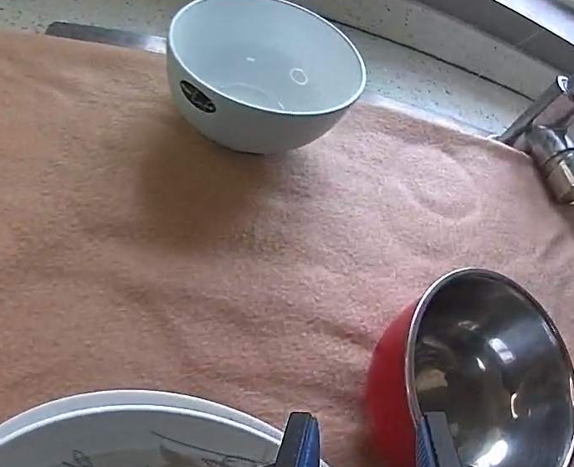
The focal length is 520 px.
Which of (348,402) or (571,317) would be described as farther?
(571,317)

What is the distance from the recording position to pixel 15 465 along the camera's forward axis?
0.134 meters

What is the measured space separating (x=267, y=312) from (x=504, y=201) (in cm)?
21.3

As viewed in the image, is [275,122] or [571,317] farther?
[571,317]

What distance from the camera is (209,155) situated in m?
0.284

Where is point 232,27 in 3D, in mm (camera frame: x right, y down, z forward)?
(-35, -122, 287)

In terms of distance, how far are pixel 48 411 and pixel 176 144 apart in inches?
6.44

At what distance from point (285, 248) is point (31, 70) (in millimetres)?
192

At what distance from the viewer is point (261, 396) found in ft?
0.733

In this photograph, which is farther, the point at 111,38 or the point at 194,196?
the point at 111,38

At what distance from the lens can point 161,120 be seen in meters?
0.288

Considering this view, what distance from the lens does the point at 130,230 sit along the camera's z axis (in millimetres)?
243

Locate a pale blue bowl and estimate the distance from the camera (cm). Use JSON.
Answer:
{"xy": [265, 74], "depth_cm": 29.6}

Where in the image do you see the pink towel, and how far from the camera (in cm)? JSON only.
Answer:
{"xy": [43, 241], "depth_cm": 22.4}

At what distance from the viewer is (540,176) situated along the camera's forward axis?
39.0cm

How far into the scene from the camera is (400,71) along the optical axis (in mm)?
462

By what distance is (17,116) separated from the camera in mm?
257

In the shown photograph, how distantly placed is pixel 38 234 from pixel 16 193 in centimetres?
2.8

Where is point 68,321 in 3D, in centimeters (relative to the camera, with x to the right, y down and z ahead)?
(-9.7, 3.6, 21.0)
